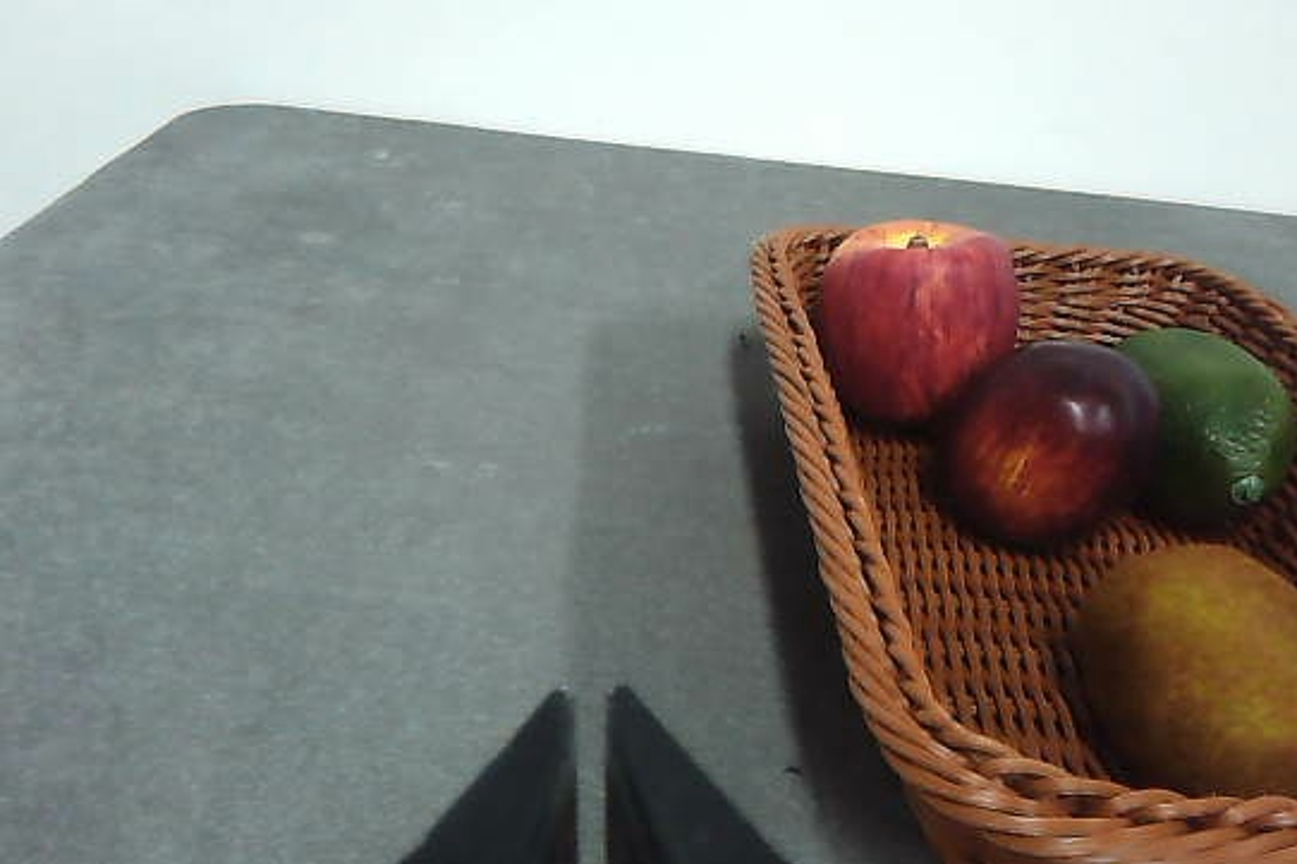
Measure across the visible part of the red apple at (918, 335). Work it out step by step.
Physical size ≈ 7.4 cm
Edge pixels: (918, 221), (918, 422)
Apparent size = 422 − 221 = 201 px
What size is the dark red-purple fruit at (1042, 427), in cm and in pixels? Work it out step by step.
Physical size ≈ 5.6 cm
Edge pixels: (1003, 357), (1095, 520)
Apparent size = √((1095 − 1003)² + (520 − 357)²) = 187 px
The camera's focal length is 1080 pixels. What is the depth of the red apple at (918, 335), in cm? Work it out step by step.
Distance from the camera = focal length × physical size / apparent size = 1080 × 7.4 / 201 = 39.8 cm
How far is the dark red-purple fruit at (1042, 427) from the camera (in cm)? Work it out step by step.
Distance from the camera = focal length × physical size / apparent size = 1080 × 5.6 / 187 = 32.3 cm
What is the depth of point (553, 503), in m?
0.365
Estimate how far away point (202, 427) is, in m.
0.386
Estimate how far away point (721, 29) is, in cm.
67.2
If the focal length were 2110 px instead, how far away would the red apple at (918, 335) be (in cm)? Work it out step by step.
Distance from the camera = focal length × physical size / apparent size = 2110 × 7.4 / 201 = 77.7 cm
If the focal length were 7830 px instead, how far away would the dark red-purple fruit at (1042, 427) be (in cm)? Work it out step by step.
Distance from the camera = focal length × physical size / apparent size = 7830 × 5.6 / 187 = 234.5 cm
